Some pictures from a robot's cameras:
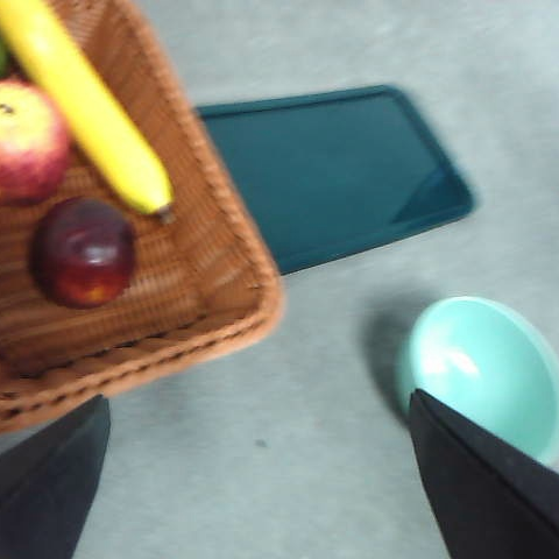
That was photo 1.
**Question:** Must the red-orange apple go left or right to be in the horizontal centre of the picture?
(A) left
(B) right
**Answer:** (B)

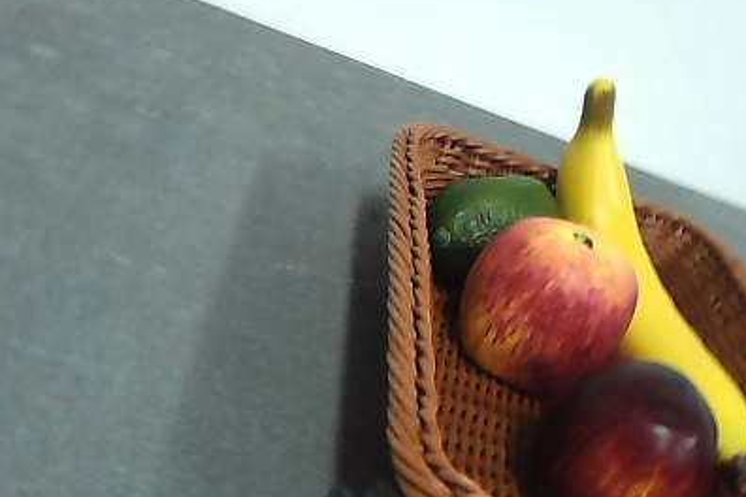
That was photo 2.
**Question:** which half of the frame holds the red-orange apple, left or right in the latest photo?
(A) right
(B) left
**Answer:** (A)

